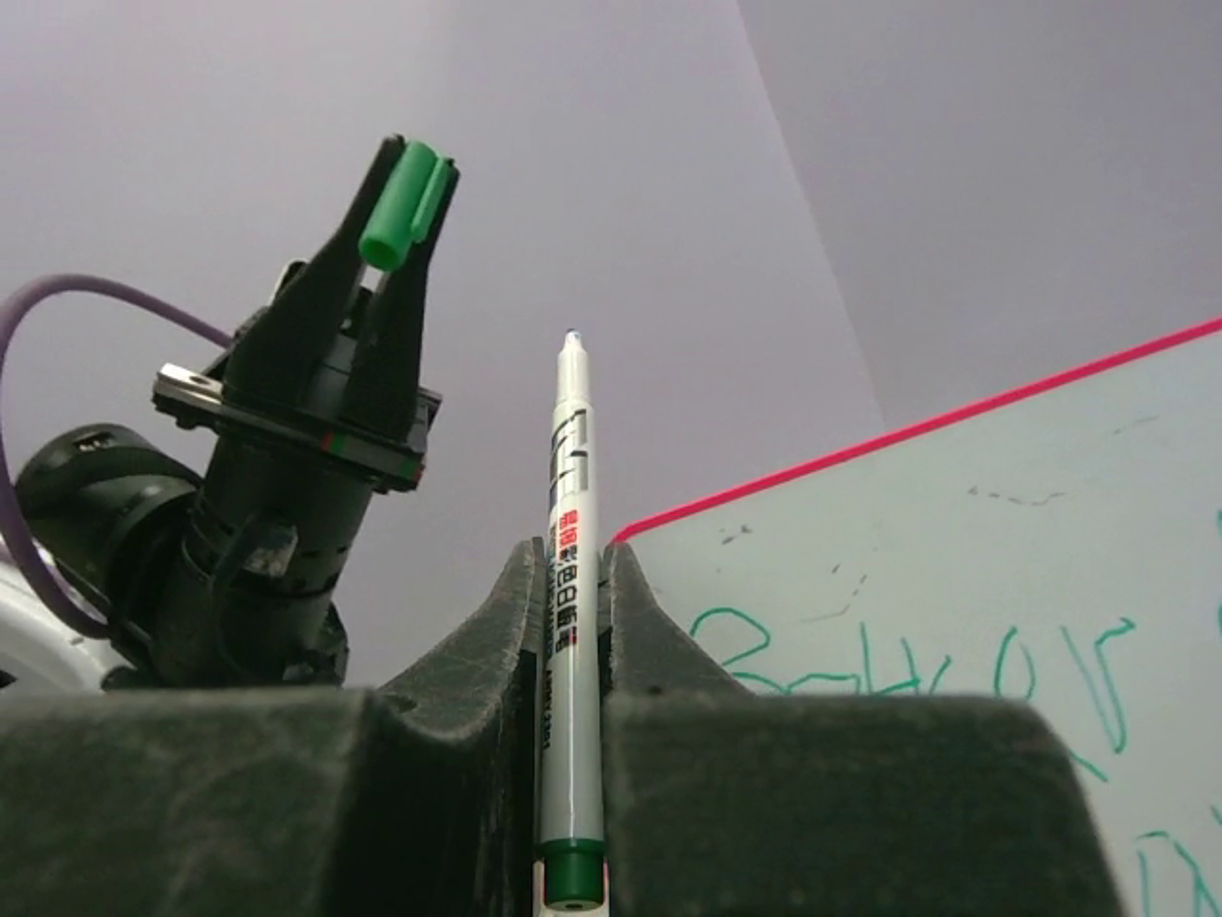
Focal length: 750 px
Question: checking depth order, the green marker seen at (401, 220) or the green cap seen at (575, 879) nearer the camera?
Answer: the green cap

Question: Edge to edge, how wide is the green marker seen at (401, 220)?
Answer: 0.014 m

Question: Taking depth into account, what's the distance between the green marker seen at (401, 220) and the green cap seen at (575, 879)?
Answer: 0.156 m

